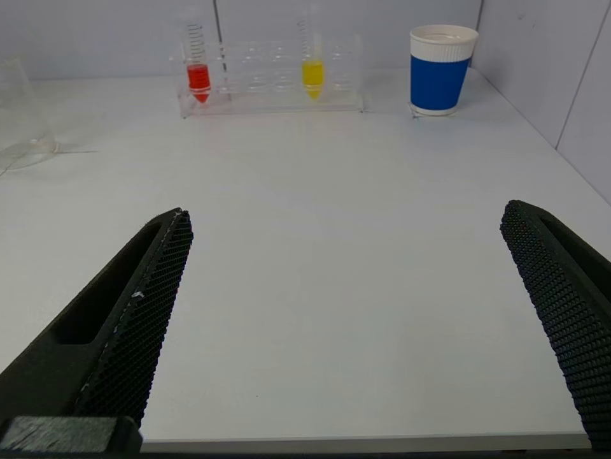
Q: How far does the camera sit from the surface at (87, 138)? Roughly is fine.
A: Somewhere near 506 mm.
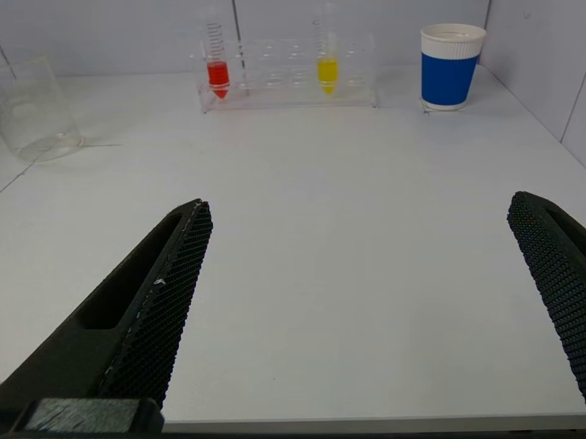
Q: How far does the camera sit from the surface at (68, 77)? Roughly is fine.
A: Somewhere near 726 mm.
